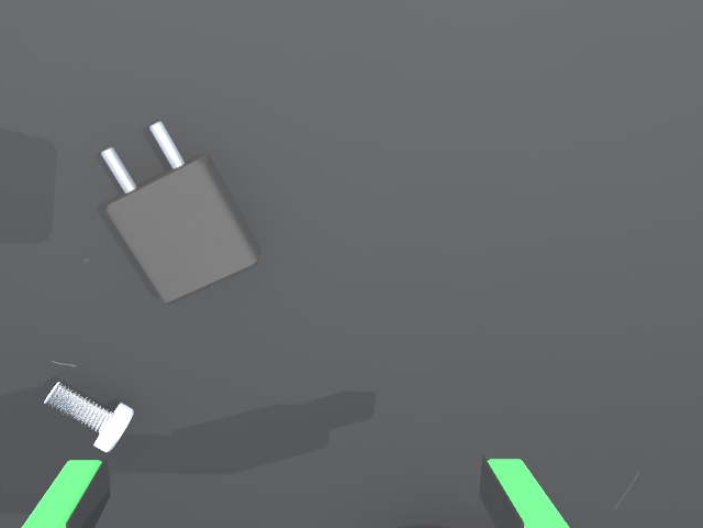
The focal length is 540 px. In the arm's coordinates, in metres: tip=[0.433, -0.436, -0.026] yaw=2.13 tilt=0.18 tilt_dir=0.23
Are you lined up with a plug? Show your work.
Plug: at (181, 223)
Where the gripper would land: (303, 356)
Offset right in the image ≈ -0.040 m
Offset up in the image ≈ 0.059 m
Image right, in the arm's axes = (cos(yaw), sin(yaw)) = (cos(2.13), sin(2.13)) = (-0.531, 0.848)
Image up, in the arm's axes = (-sin(yaw), cos(yaw)) = (-0.848, -0.531)
Move = offset right · image right + offset up · image up = -0.040 · (-0.531, 0.848) + 0.059 · (-0.848, -0.531) = (-0.029, -0.065) m
New position = tip + move = (0.433, -0.436) + (-0.029, -0.065) = (0.404, -0.501) m
Length of the move = √((-0.029)² + (-0.065)²) = 0.071 m
Lined up (within 0.02 m)? 0.071 ≥ 0.02, so no
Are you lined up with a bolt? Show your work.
Bolt: at (92, 416)
Where the gripper would land: (303, 356)
Offset right in the image ≈ -0.083 m
Offset up in the image ≈ -0.022 m
Image right, in the arm's axes = (cos(yaw), sin(yaw)) = (cos(2.13), sin(2.13)) = (-0.531, 0.848)
Image up, in the arm's axes = (-sin(yaw), cos(yaw)) = (-0.848, -0.531)
Move = offset right · image right + offset up · image up = -0.083 · (-0.531, 0.848) + (-0.022) · (-0.848, -0.531) = (0.063, -0.059) m
New position = tip + move = (0.433, -0.436) + (0.063, -0.059) = (0.496, -0.495) m
Length of the move = √(0.063² + (-0.059)²) = 0.086 m
Lined up (within 0.02 m)? 0.086 ≥ 0.02, so no
